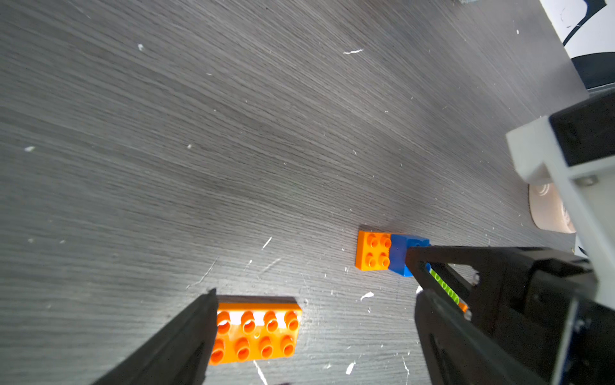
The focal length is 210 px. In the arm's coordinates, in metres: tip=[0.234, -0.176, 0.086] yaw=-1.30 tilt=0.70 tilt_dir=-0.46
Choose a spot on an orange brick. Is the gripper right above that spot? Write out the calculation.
Orange brick: at (374, 242)
Where the gripper would land: (264, 262)
Error right in the image: about 0.098 m
Error up in the image: about 0.006 m
Image right, in the arm's axes = (cos(yaw), sin(yaw)) = (cos(-1.30), sin(-1.30)) = (0.267, -0.964)
Image up, in the arm's axes = (-sin(yaw), cos(yaw)) = (0.964, 0.267)
Move = error right * image right + error up * image up = 0.098 * (0.267, -0.964) + 0.006 * (0.964, 0.267) = (0.032, -0.093) m
Goal = tip + move = (0.234, -0.176) + (0.032, -0.093) = (0.266, -0.269) m
Length of the move = sqrt(0.032^2 + (-0.093)^2) = 0.098 m
Lined up (within 0.02 m)? 0.098 >= 0.02, so no
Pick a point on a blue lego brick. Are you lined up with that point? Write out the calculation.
Blue lego brick: at (402, 242)
Where the gripper would land: (264, 262)
Error right in the image: about 0.117 m
Error up in the image: about 0.006 m
Image right, in the arm's axes = (cos(yaw), sin(yaw)) = (cos(-1.30), sin(-1.30)) = (0.267, -0.964)
Image up, in the arm's axes = (-sin(yaw), cos(yaw)) = (0.964, 0.267)
Move = error right * image right + error up * image up = 0.117 * (0.267, -0.964) + 0.006 * (0.964, 0.267) = (0.037, -0.111) m
Goal = tip + move = (0.234, -0.176) + (0.037, -0.111) = (0.271, -0.287) m
Length of the move = sqrt(0.037^2 + (-0.111)^2) = 0.117 m
Lined up (within 0.02 m)? 0.117 >= 0.02, so no
